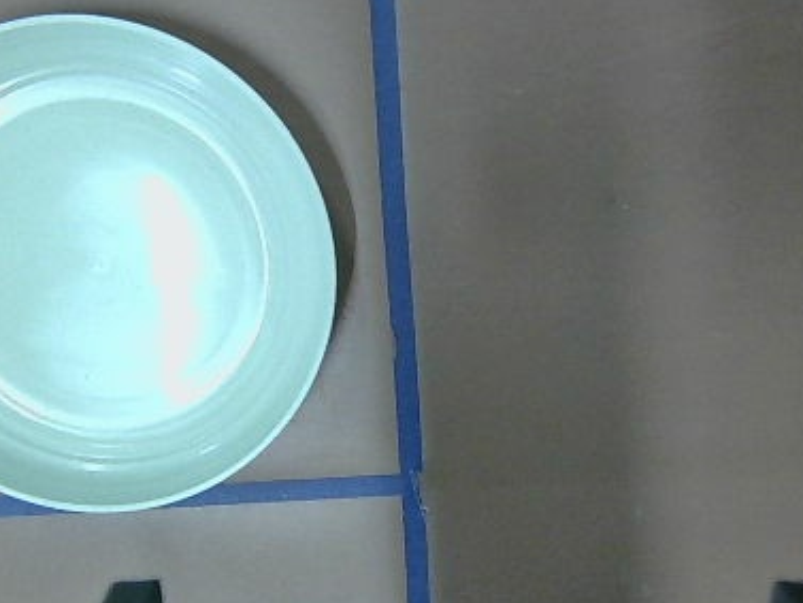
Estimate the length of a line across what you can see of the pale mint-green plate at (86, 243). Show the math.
Actual size ≈ 20.1 cm
Opposite edges: (85, 15), (85, 510)
Size in pixels = 510 − 15 = 495 px
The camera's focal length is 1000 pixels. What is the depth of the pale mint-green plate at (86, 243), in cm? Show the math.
Distance = focal length × actual size ÷ size in pixels = 1000 × 20.1 ÷ 495 = 40.6 cm
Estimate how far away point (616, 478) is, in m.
0.433
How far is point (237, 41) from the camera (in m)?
0.396
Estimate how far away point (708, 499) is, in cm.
43.4
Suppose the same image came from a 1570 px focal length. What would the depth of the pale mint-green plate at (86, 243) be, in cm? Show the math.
Distance = focal length × actual size ÷ size in pixels = 1570 × 20.1 ÷ 495 = 63.8 cm
